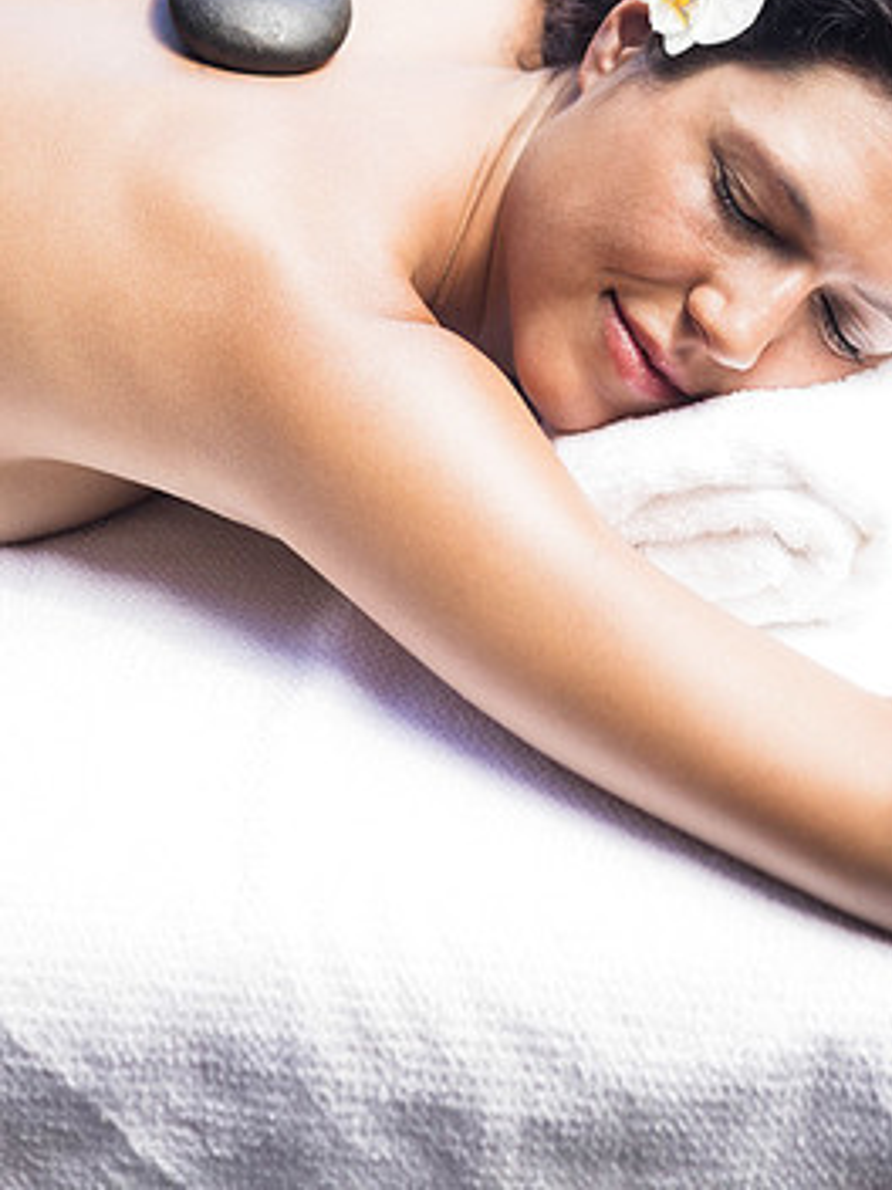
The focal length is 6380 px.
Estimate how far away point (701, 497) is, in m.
2.097
